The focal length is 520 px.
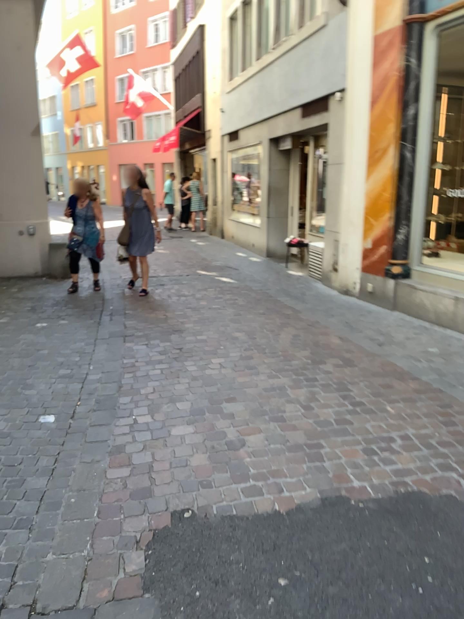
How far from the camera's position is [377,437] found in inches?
114

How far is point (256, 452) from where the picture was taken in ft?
8.96

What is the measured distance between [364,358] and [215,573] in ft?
8.95

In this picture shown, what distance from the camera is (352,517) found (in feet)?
7.17

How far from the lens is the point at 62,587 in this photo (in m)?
1.84

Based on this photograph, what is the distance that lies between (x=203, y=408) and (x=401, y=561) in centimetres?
160

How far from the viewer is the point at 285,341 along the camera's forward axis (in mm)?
4676

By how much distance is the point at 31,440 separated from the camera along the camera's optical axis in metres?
2.89

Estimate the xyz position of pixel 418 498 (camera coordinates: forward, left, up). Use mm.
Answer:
(2328, -830, -854)

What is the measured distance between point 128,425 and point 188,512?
3.11 feet

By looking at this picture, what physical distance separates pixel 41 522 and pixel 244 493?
34.9 inches

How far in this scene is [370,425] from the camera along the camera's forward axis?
305cm

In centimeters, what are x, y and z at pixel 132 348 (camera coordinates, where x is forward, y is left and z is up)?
(453, 87, -35)

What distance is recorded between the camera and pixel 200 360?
4.18 meters

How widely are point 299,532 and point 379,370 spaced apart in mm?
2148

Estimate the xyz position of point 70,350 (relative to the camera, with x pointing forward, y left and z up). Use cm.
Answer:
(445, 140, -37)

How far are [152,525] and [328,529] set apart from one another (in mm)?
726

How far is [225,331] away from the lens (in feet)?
16.3
